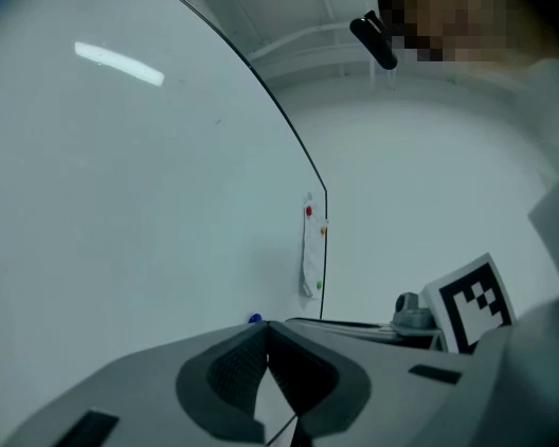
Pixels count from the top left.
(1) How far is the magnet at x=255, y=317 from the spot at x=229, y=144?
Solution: Best guess: 10.2 in.
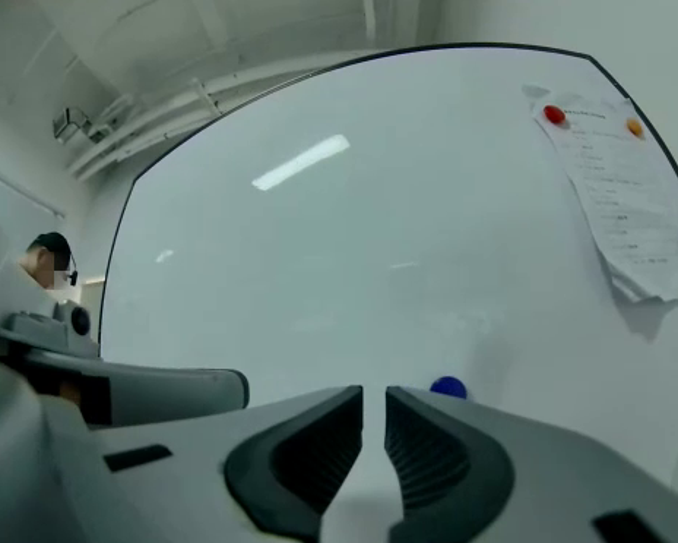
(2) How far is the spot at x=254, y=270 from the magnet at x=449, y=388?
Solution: Best guess: 9.1 in.
